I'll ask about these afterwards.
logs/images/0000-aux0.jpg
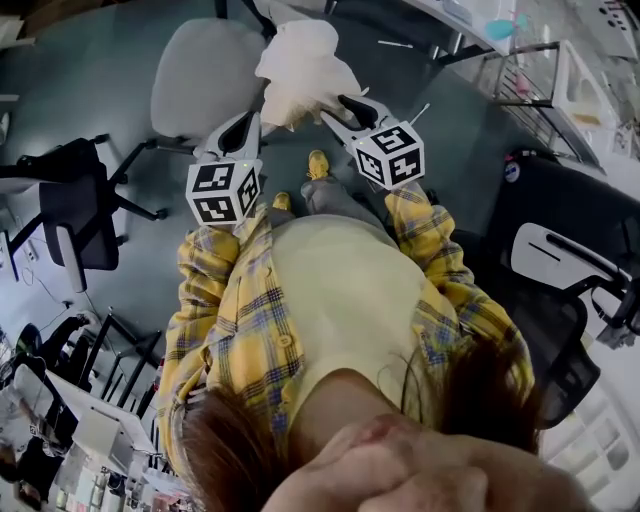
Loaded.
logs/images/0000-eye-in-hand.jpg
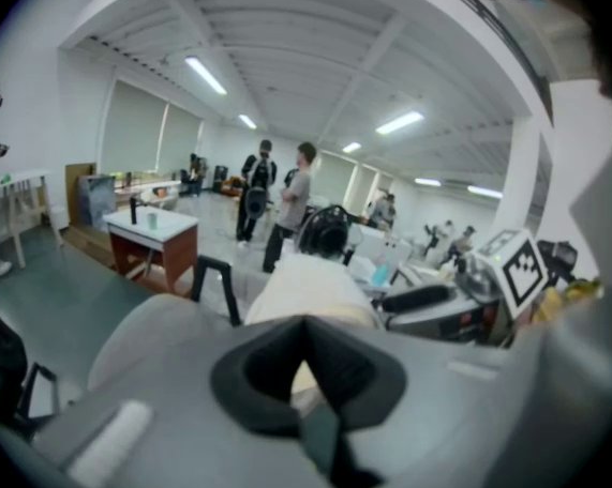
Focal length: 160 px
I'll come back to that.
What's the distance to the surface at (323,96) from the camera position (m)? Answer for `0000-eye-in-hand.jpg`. Approximately 2.34m.
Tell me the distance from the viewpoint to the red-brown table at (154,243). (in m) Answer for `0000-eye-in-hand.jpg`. Maybe 0.72m.
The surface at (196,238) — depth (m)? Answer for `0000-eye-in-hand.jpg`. I'd estimate 1.12m.
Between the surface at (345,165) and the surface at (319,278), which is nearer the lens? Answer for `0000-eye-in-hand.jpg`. The surface at (319,278) is nearer the lens.
